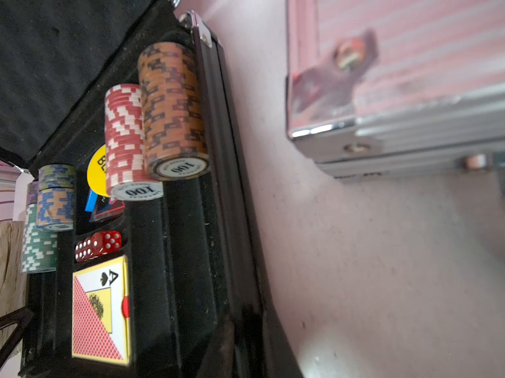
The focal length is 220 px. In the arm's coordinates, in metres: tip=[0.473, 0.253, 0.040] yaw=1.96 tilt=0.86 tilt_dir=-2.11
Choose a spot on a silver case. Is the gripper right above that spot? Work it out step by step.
Silver case: at (433, 110)
Where the gripper would land: (249, 315)
Error right in the image ≈ 0.067 m
Error up in the image ≈ 0.057 m
Image right, in the arm's axes = (cos(yaw), sin(yaw)) = (cos(1.96), sin(1.96)) = (-0.379, 0.925)
Image up, in the arm's axes = (-sin(yaw), cos(yaw)) = (-0.925, -0.379)
Move = error right · image right + error up · image up = 0.067 · (-0.379, 0.925) + 0.057 · (-0.925, -0.379) = (-0.078, 0.040) m
Target = tip + move = (0.473, 0.253) + (-0.078, 0.040) = (0.395, 0.293) m
Length of the move = √((-0.078)² + 0.040²) = 0.088 m
Lined up (within 0.02 m)? 0.088 ≥ 0.02, so no
